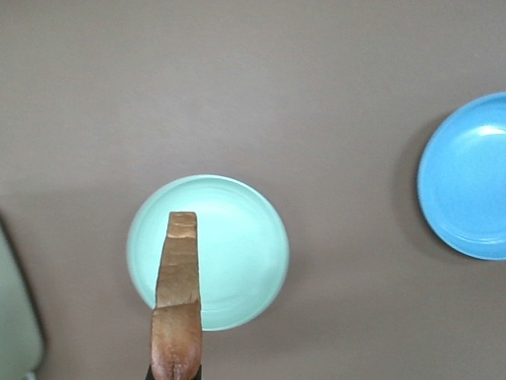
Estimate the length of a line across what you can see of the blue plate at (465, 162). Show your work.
True size ≈ 17.4 cm
Opposite edges: (463, 106), (463, 252)
Apparent size = 252 − 106 = 146 px
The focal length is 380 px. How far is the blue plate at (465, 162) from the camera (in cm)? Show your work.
Distance = focal length × true size ÷ apparent size = 380 × 17.4 ÷ 146 = 45.3 cm
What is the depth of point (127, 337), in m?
0.53
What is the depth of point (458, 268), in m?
0.49
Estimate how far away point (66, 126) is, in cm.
49.0
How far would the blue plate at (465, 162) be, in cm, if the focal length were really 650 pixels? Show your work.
Distance = focal length × true size ÷ apparent size = 650 × 17.4 ÷ 146 = 77.5 cm
